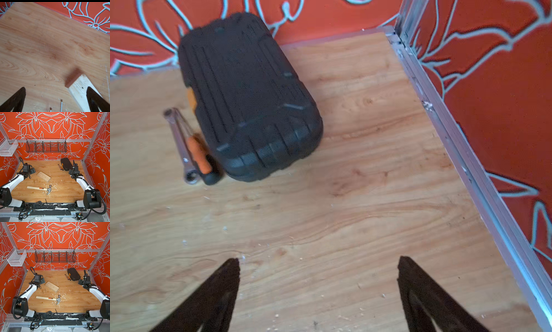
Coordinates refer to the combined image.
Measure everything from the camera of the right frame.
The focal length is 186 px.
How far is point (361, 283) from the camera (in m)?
0.22
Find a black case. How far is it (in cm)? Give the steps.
Position in the image: (245, 97)
Edges: (197, 119), (293, 71)
Size in the image = √((293 − 197)² + (119 − 71)²) = 107 px
True size ≈ 13.1 cm
Depth = focal length × true size / size in the image = 186 × 13.1 / 107 = 22.8 cm
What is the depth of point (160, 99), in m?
0.32
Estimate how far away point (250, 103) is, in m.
0.23
